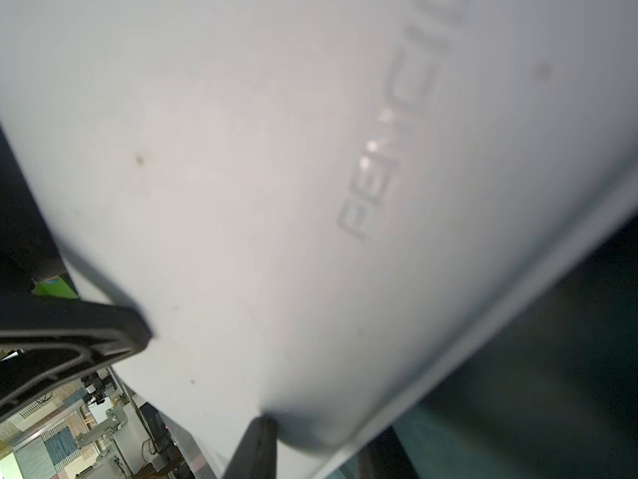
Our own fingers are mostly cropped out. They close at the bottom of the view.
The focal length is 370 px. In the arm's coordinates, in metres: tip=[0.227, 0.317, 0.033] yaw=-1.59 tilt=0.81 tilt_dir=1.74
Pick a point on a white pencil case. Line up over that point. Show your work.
White pencil case: at (291, 148)
Spot straight below the gripper: (306, 443)
Gap right in the image: about 0.002 m
Gap up in the image: about 0.077 m
Image right, in the arm's axes = (cos(yaw), sin(yaw)) = (cos(-1.59), sin(-1.59)) = (-0.019, -1.000)
Image up, in the arm's axes = (-sin(yaw), cos(yaw)) = (1.000, -0.019)
Move = gap right * image right + gap up * image up = 0.002 * (-0.019, -1.000) + 0.077 * (1.000, -0.019) = (0.077, -0.003) m
Target = tip + move = (0.227, 0.317) + (0.077, -0.003) = (0.304, 0.314) m
Distance to move = sqrt(0.077^2 + (-0.003)^2) = 0.077 m
Lined up before moving (within 0.02 m)? 0.077 >= 0.02, so no
